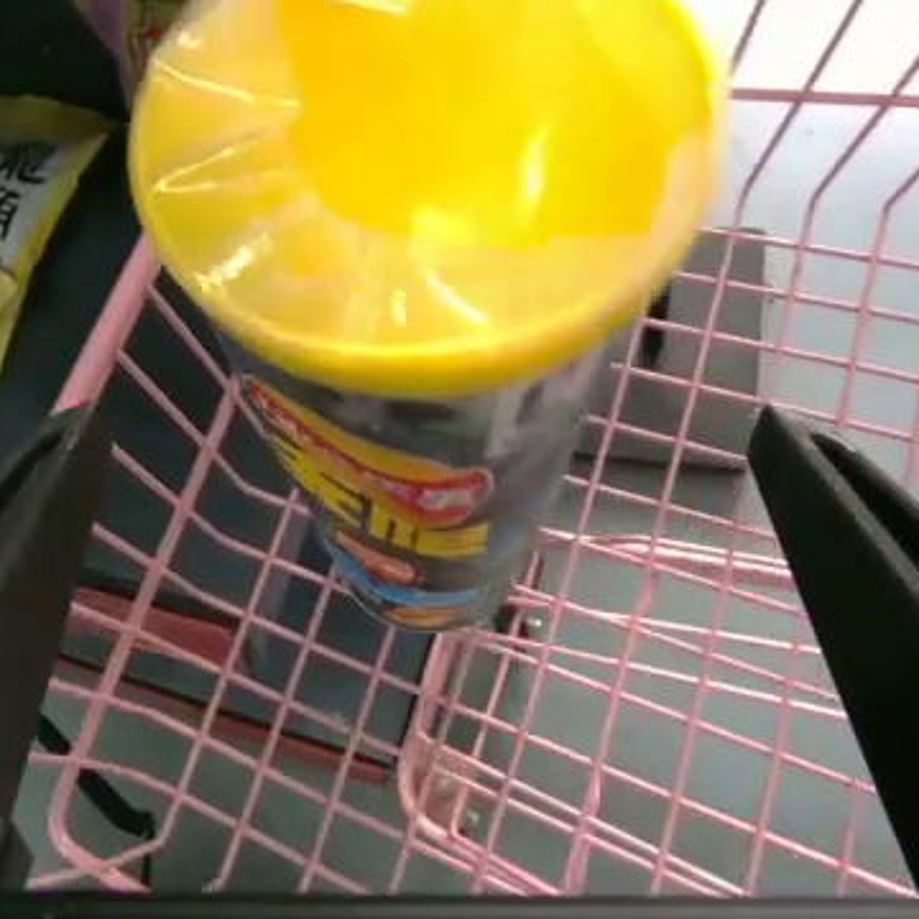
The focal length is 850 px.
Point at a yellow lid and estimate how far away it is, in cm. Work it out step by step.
Location: (425, 164)
Edge pixels: (136, 199), (705, 199)
Span in the image = 705 - 136 = 569 px
Actual span: about 6.5 cm
Depth = focal length * actual span / span in the image = 850 * 6.5 / 569 = 9.7 cm
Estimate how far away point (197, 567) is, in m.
0.412
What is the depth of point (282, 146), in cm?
9.6
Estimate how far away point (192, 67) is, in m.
0.101
